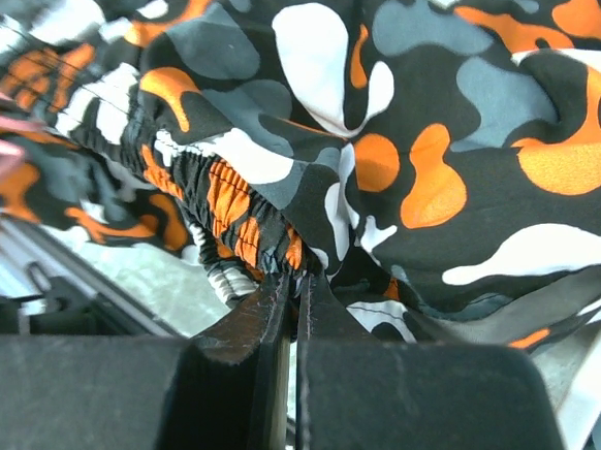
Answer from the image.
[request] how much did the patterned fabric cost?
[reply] can't tell from the photo
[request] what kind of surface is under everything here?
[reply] it's a pale, whitish-grey surface, though most of it is covered up.
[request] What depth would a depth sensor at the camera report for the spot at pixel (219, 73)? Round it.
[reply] From the lens, the spot at pixel (219, 73) is about 15 centimetres away.
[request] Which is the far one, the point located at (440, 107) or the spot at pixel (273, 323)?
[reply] In terms of distance to the camera, between the point located at (440, 107) and the spot at pixel (273, 323) the larger belongs to the point located at (440, 107).
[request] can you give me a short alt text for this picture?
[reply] a dark gripper pinching the gathered part of a black, orange, grey and white patterned cloth.
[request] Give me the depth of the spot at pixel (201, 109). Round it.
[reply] The distance from the camera to the spot at pixel (201, 109) is 14 centimetres.
